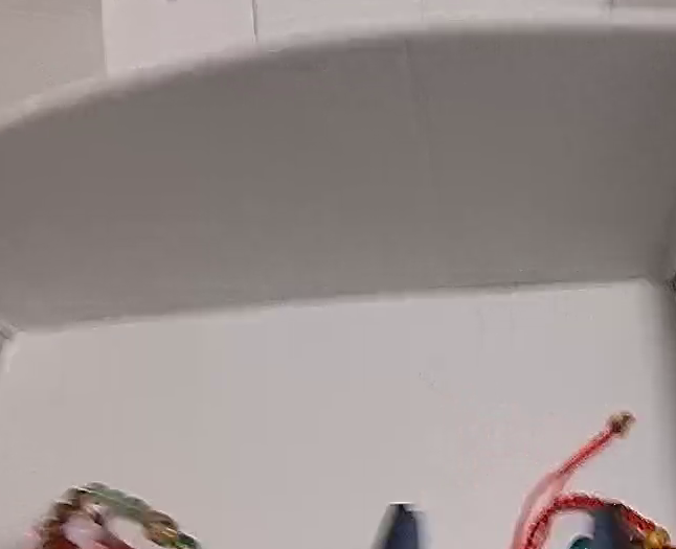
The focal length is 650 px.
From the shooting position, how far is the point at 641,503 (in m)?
0.182

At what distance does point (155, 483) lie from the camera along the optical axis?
23.8 centimetres

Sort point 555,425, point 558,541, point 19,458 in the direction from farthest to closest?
1. point 19,458
2. point 555,425
3. point 558,541

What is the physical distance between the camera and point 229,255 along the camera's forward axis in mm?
253

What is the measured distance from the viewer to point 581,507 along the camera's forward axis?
188 mm

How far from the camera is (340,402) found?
0.238m

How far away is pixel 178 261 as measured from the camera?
10.15 inches

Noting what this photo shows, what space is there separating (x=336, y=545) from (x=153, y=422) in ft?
0.316

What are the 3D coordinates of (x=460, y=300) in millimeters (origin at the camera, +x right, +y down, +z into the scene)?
(48, 10, 252)

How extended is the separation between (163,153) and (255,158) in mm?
33

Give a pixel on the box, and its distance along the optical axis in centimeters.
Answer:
(308, 190), 22.3 centimeters

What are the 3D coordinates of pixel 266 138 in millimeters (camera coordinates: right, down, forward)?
(-24, -44, 206)

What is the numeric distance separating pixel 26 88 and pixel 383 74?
26.4cm

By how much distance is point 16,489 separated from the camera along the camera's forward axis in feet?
0.840

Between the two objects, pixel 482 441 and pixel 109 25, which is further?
pixel 109 25

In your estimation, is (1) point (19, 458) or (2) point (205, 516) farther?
(1) point (19, 458)

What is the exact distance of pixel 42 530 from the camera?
231mm

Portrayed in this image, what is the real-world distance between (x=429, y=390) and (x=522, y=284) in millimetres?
57
